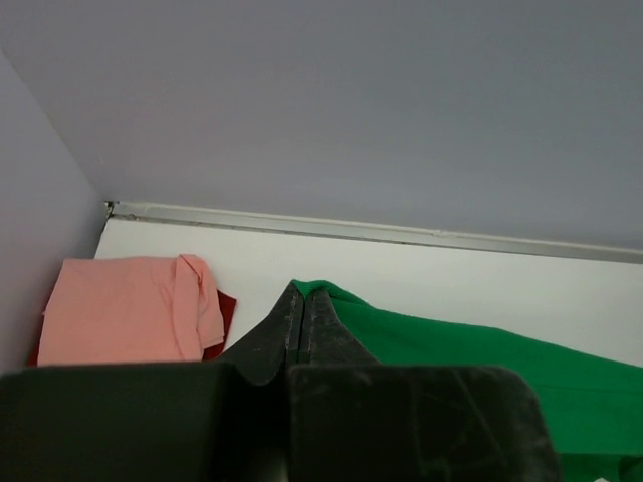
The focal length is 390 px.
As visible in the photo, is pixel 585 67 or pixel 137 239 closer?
pixel 585 67

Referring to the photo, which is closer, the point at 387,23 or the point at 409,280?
the point at 387,23

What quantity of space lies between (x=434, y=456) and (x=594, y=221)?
32.42 inches

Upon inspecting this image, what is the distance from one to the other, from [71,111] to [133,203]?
21.0cm

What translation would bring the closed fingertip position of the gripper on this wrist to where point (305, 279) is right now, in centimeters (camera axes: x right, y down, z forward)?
(-2.5, 3.9, 51.3)

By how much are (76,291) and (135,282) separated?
0.250 feet

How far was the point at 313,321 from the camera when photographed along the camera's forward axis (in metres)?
0.103

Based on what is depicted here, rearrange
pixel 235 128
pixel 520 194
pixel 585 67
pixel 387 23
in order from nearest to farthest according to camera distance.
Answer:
pixel 387 23
pixel 585 67
pixel 235 128
pixel 520 194

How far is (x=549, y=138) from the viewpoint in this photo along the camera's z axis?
0.528 m

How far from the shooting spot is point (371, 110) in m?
0.502

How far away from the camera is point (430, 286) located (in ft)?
2.235

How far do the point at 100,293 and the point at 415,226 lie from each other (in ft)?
1.748

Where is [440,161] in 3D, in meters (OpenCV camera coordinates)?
(0.171, -0.126, 0.579)

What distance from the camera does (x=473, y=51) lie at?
422 mm

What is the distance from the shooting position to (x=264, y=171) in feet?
2.028

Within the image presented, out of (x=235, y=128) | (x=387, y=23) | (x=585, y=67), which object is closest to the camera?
(x=387, y=23)

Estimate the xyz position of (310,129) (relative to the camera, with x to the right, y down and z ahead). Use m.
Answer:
(-0.018, -0.160, 0.535)

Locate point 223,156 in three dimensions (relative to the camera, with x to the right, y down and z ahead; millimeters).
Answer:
(-152, -137, 591)

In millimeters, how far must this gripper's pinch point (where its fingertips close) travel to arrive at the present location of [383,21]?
355

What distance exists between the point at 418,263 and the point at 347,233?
13.9cm

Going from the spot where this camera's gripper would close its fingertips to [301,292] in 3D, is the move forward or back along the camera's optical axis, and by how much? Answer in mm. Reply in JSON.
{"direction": "back", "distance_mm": 18}

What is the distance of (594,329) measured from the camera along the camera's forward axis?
67.6cm

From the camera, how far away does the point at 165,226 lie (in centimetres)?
68.3

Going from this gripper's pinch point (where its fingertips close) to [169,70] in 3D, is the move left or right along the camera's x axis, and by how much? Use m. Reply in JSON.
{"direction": "left", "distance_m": 0.178}

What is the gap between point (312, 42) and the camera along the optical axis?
0.422m

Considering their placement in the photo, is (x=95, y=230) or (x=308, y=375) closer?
(x=308, y=375)

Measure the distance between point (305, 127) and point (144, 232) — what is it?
1.135ft
